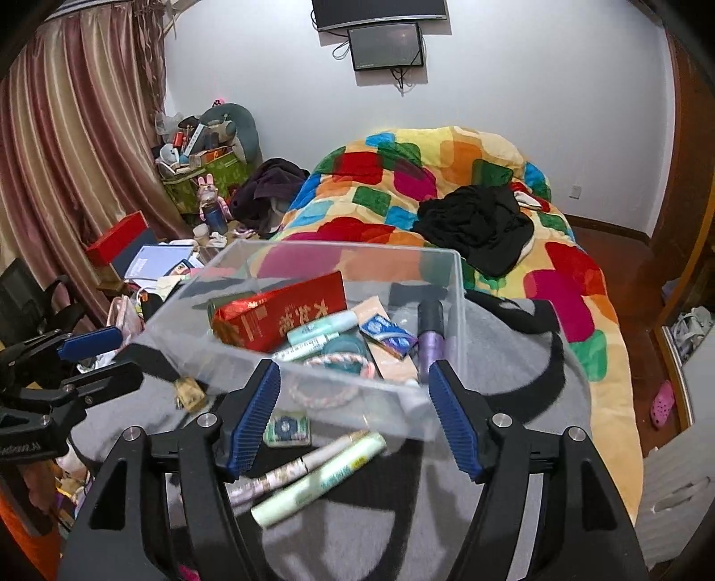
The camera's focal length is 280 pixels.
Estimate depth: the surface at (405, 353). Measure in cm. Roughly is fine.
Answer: 23 cm.
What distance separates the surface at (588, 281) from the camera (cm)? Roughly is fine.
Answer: 43 cm.
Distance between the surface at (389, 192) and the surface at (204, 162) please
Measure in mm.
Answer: 1333 mm.
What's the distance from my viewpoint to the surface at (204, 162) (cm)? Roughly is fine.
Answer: 141 cm.
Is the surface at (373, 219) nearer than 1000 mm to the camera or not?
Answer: Yes.
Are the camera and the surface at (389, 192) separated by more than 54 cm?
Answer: Yes.
